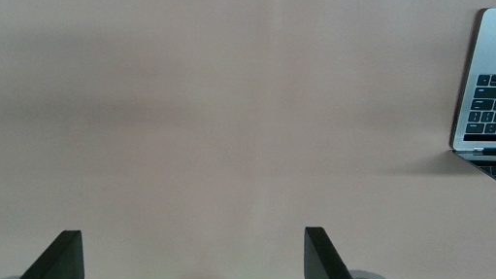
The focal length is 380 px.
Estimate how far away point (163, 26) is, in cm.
50.4
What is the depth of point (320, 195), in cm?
58.7
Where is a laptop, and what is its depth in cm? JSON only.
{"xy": [489, 133], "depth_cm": 55.2}
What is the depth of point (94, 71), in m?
0.52
